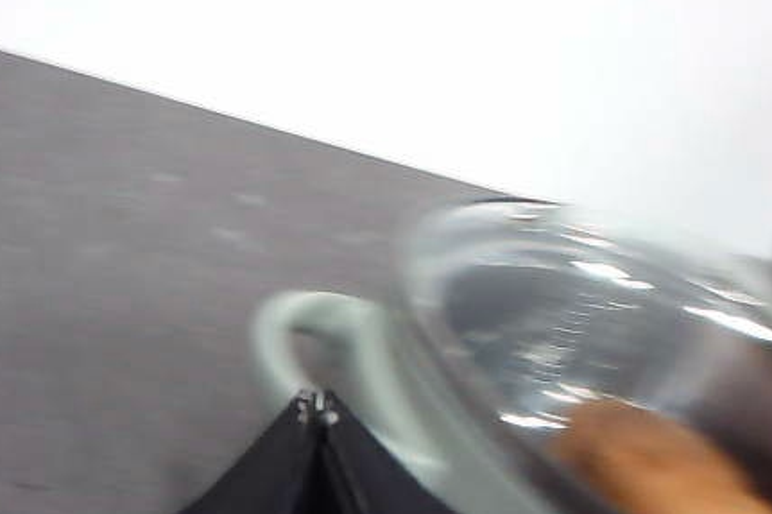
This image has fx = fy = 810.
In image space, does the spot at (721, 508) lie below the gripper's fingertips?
yes
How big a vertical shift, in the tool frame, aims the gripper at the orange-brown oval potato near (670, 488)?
down by 10.4cm
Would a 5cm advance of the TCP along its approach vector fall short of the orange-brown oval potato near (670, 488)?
yes
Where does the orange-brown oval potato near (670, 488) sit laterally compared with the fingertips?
right by 12.3cm
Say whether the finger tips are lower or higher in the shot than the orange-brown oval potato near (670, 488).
higher
